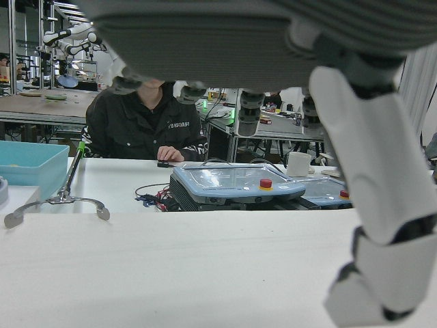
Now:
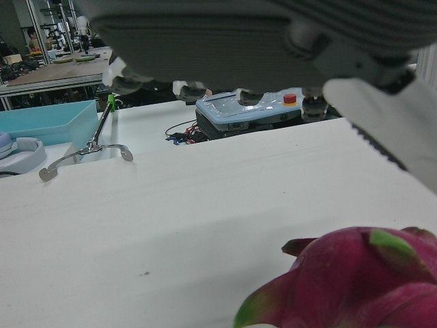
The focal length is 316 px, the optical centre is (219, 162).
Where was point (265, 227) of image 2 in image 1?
[249, 316]
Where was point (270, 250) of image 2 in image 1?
out of view
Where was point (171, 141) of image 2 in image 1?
[141, 202]
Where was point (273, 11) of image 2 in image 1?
on the gripper
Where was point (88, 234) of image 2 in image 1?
[57, 300]
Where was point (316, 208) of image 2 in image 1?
[296, 302]
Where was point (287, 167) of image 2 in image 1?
[265, 253]
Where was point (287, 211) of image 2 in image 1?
[269, 302]
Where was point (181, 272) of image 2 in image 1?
out of view
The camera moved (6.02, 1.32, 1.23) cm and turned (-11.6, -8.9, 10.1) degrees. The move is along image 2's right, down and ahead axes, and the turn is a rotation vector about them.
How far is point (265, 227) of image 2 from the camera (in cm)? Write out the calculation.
Same point in image 1: (249, 316)
Lens distortion: small
With the camera's turn undone = (249, 316) rotated by (11.6, 8.9, -10.1) degrees = (316, 235)
Disparity in x = 316 − 265 = 51 px
Pixels from centre = 316 − 219 = 97 px
Depth = (focal length × move right − pixels from centre × move ahead) ÷ disparity = (316 × 6.02 − 97 × 1.23) ÷ 51 = (1902.32 − 119.31) ÷ 51 = 1783.01 ÷ 51 = 35.0 cm
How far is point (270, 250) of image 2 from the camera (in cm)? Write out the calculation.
Same point in image 1: out of view, so can't triangulate
Depth by eye ≈ 32.2 cm
